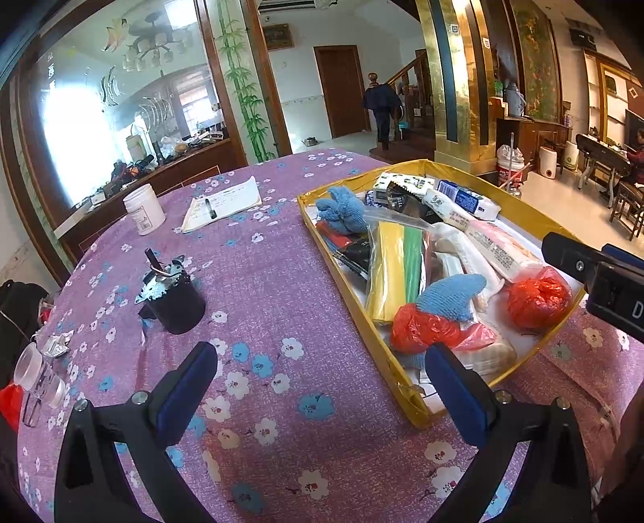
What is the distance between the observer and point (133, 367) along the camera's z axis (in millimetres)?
197

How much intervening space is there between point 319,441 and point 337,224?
0.199m

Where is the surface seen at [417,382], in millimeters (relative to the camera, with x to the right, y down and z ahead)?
(64, 75, 146)

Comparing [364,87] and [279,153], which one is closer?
[279,153]

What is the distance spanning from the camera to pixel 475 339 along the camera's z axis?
4.79 inches

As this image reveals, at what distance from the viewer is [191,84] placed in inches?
35.23

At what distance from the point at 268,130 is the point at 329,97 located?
3812 mm

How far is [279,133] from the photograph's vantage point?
1.212 metres

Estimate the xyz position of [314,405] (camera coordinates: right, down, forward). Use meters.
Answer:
(-0.005, 0.093, 0.154)

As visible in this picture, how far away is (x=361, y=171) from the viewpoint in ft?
1.590

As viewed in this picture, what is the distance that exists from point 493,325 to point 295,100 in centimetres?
489.1

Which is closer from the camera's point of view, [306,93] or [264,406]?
[264,406]

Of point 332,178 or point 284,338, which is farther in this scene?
point 332,178

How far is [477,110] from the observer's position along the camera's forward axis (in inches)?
53.98

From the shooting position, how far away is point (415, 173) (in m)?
0.359

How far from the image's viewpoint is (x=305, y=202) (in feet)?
1.103

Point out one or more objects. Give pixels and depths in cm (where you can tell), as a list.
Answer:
- yellow-green bag (392, 274): 17.2 cm
- yellow-rimmed tray (364, 326): 16.5 cm
- white jar (144, 209): 46.3 cm
- glass (38, 378)
- black pen cup (173, 300): 21.1 cm

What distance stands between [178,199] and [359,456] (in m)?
0.718
